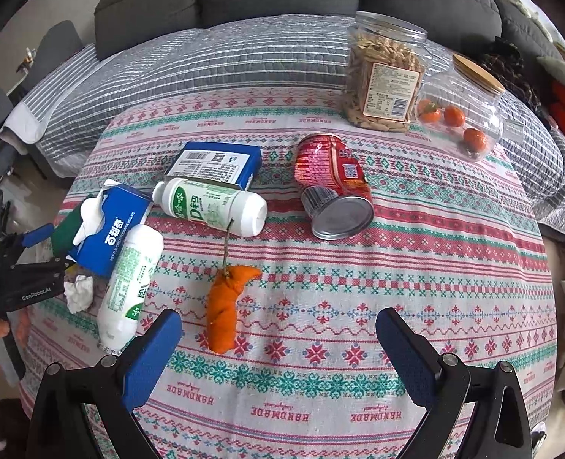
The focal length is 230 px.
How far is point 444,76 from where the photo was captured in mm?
203

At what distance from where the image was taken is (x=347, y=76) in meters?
0.253

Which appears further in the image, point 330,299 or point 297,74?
point 297,74

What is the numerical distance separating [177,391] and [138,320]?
0.236ft

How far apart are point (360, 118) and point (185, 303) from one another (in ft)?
0.924

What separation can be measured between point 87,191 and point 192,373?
29.8 centimetres

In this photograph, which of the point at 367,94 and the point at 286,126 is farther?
the point at 286,126

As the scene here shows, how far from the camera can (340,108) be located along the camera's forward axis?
0.290 meters

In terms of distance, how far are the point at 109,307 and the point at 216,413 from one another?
116 millimetres

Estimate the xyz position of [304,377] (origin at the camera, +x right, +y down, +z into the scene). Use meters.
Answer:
(0.016, 0.102, 0.140)

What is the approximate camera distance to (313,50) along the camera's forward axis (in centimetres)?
30.4

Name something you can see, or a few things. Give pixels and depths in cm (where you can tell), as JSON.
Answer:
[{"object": "red can", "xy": [331, 182], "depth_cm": 18.4}, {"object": "orange peel", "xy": [225, 307], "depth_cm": 15.4}, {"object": "patterned tablecloth", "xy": [316, 357], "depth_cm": 14.7}, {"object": "torn box", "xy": [111, 231], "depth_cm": 18.1}, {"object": "crumpled tissue", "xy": [78, 292]}]

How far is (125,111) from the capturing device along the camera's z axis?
0.346 meters

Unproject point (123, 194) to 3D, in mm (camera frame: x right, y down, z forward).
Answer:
(-162, -38, 198)

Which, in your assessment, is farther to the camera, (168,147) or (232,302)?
(168,147)

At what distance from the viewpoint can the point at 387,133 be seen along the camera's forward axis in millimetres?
264

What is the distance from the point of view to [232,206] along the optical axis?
0.580 feet

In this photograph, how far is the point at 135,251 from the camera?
0.164 metres
